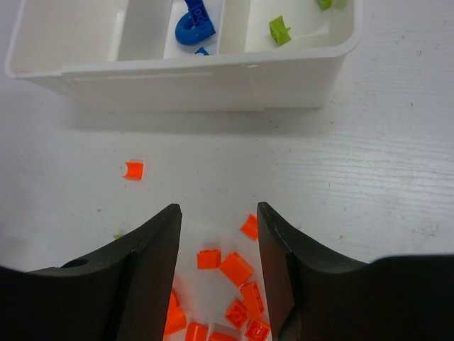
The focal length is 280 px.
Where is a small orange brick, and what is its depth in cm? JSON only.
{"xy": [237, 314], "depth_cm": 22.3}
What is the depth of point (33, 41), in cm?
24.0
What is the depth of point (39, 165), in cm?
31.9
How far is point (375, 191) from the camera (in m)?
0.213
